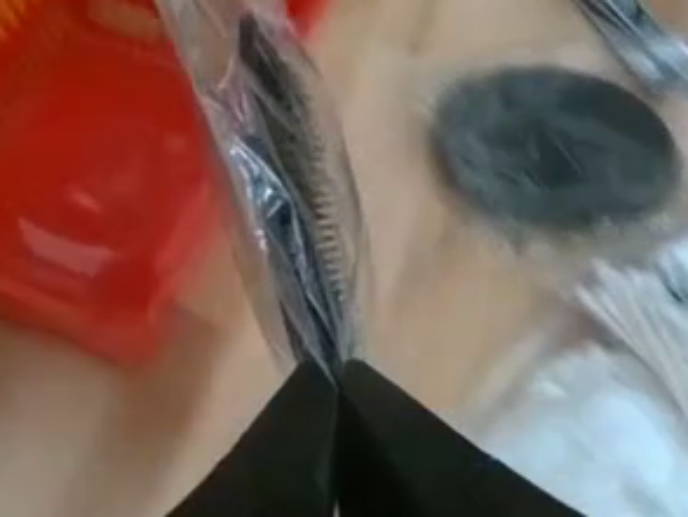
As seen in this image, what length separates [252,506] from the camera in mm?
63

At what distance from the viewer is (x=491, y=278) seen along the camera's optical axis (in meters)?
0.275

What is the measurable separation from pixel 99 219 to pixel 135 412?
0.071 m

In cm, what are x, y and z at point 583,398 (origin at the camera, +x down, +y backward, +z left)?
(4.2, -23.7, -7.2)

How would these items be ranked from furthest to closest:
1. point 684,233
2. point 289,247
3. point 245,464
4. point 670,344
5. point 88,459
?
point 684,233
point 670,344
point 88,459
point 289,247
point 245,464

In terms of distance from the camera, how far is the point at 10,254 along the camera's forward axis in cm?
24.7

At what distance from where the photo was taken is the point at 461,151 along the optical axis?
0.294 m

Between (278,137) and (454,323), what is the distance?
0.158 m

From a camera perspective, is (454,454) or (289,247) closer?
(454,454)

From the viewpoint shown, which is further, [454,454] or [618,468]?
[618,468]

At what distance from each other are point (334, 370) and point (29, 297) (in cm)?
10.9

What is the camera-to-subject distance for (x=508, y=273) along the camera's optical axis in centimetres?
27.8

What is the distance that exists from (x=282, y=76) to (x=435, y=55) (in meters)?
0.221

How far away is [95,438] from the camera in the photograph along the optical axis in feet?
0.728

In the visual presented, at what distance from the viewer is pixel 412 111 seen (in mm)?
311

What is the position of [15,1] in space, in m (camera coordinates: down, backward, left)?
(-0.091, -0.259, 0.116)

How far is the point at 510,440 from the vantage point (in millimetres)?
223

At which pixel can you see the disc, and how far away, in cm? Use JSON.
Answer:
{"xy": [552, 146], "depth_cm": 30.2}
